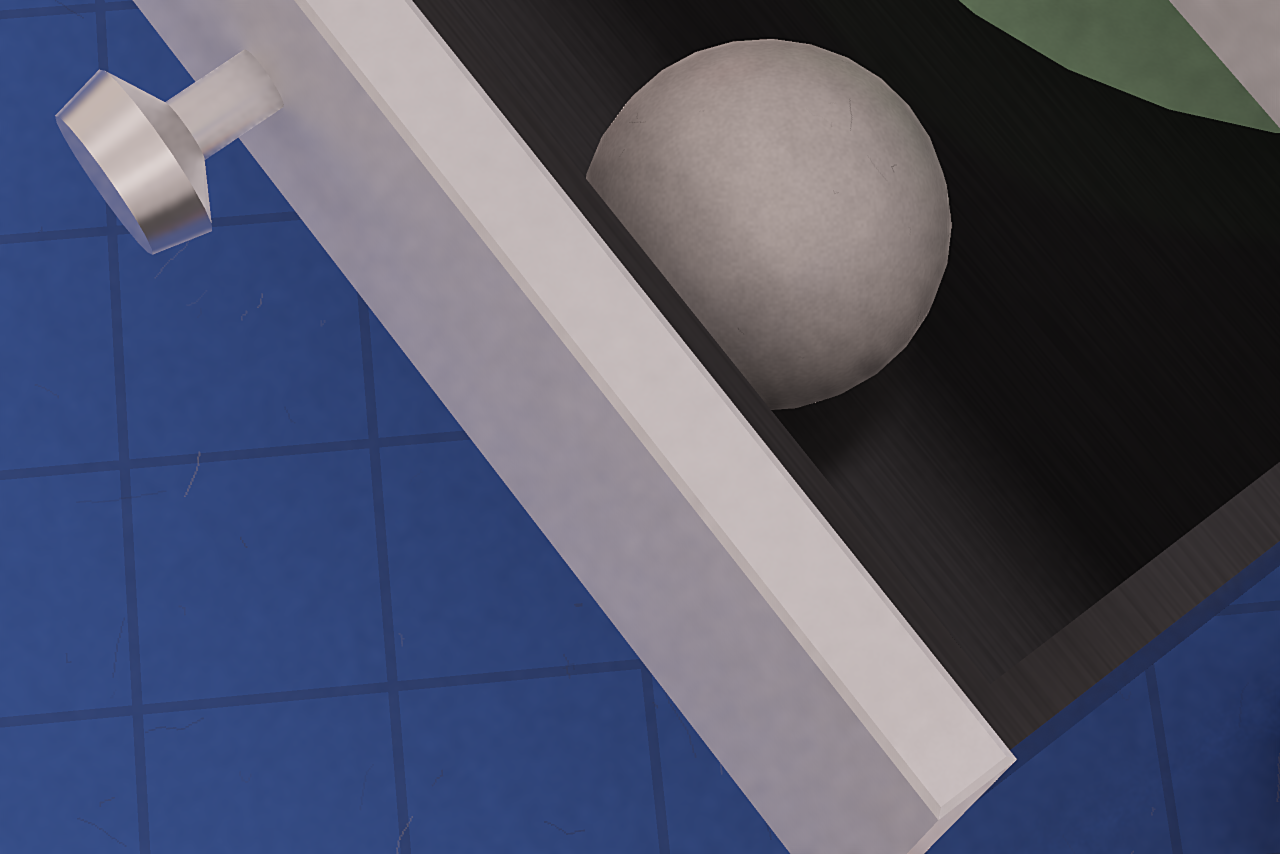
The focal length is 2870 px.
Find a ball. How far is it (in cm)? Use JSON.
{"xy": [783, 210], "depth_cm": 41.1}
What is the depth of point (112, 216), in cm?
60.7
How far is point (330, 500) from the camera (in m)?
0.591
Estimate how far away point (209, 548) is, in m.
0.587
